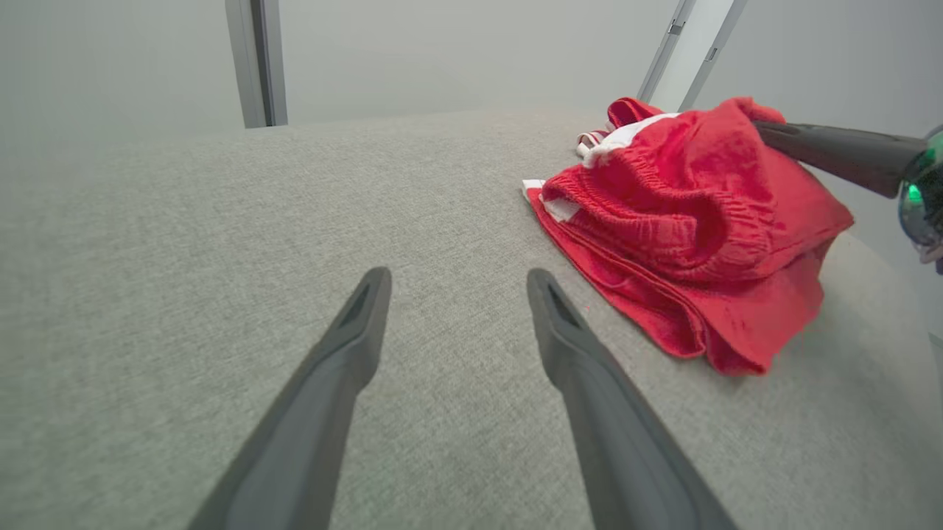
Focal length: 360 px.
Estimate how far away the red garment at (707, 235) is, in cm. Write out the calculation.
Real size ≈ 13.0 cm
Edge pixels: (637, 134), (783, 345)
Size in the image = sqrt((783 - 637)^2 + (345 - 134)^2) = 257 px
Distance from the camera = focal length * real size / size in the image = 360 * 13.0 / 257 = 18.2 cm
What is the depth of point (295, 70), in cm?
53.2
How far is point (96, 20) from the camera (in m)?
0.370
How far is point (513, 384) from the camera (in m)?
0.137
